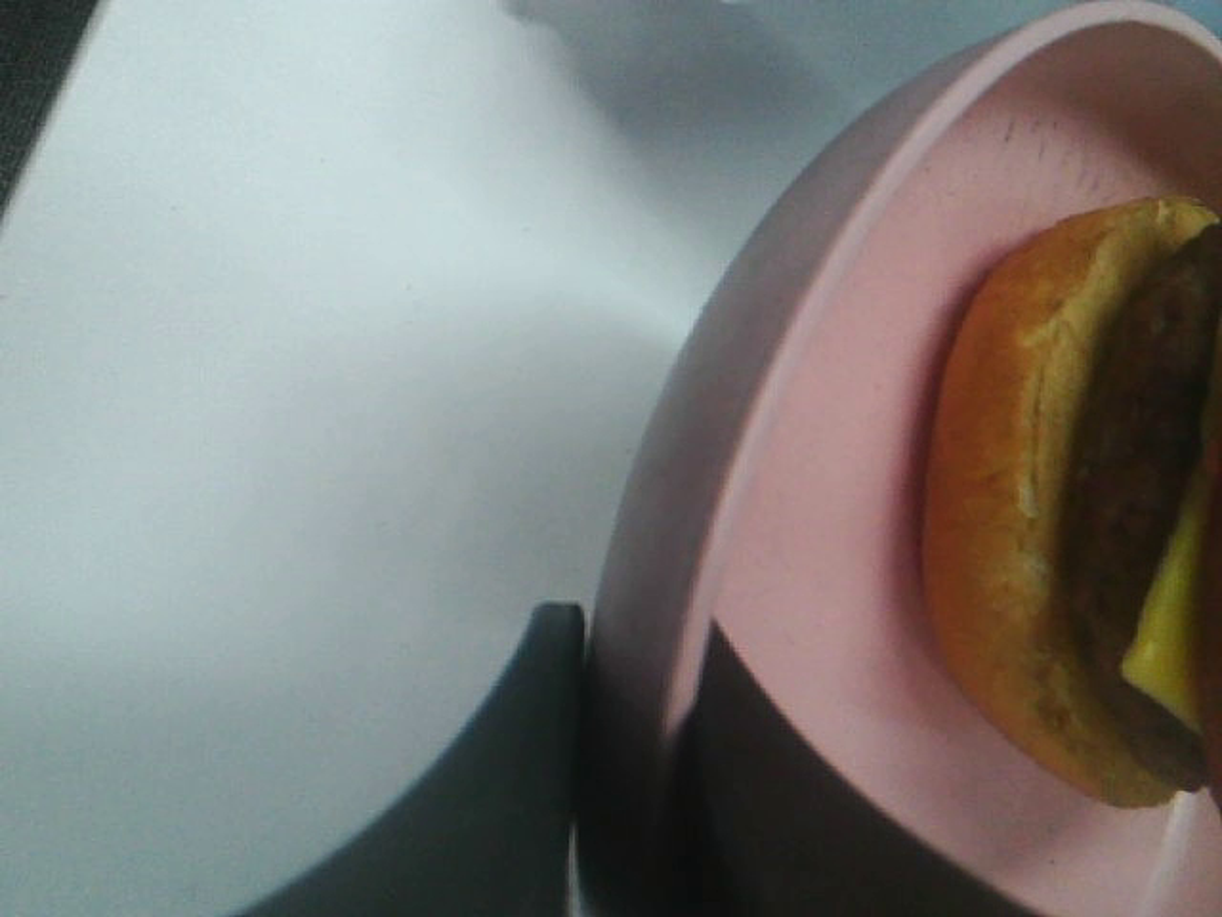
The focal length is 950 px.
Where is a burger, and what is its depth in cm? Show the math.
Location: (1072, 539)
Opposite edges: (1072, 216), (1072, 784)
Size in pixels = 784 - 216 = 568 px
Physical size: about 8.6 cm
Depth = focal length * physical size / size in pixels = 950 * 8.6 / 568 = 14.4 cm
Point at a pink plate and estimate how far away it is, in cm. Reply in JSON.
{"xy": [770, 514], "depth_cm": 13.2}
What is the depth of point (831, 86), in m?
0.358
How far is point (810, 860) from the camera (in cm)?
6.7
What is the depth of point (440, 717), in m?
0.278
